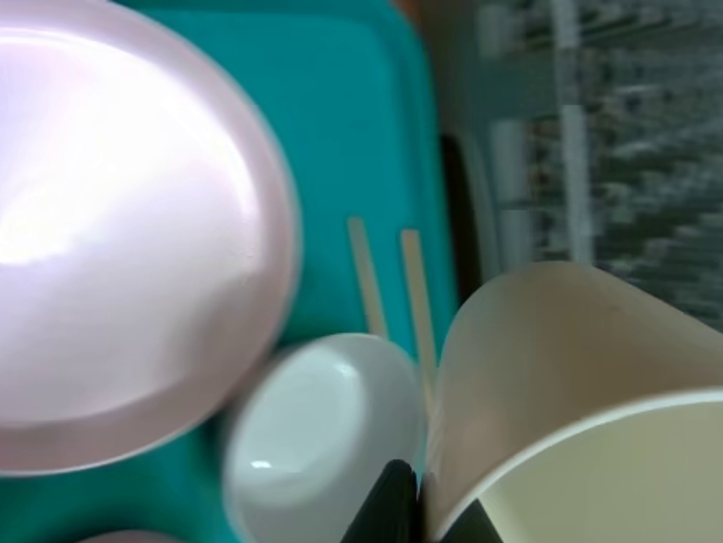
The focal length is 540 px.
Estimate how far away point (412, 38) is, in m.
0.31
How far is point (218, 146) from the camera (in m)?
0.25
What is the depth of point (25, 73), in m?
0.20
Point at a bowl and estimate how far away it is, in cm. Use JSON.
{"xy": [328, 419], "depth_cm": 31.8}
